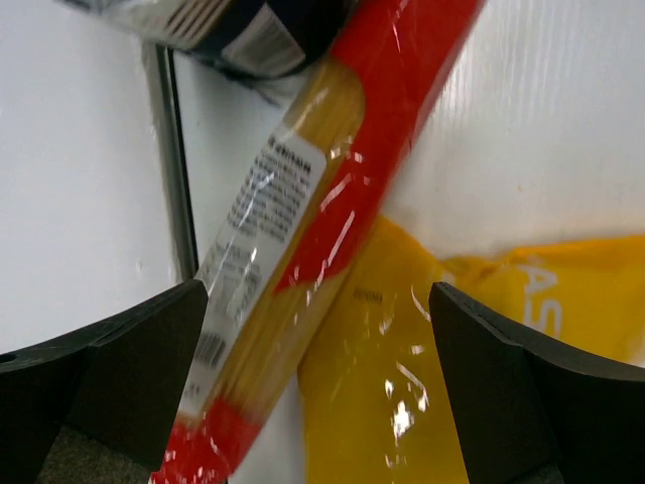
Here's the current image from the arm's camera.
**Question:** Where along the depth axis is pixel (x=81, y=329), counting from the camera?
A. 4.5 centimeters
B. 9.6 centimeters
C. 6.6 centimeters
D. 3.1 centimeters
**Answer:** B.

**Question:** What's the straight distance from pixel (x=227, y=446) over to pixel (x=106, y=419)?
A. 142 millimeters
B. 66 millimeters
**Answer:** A.

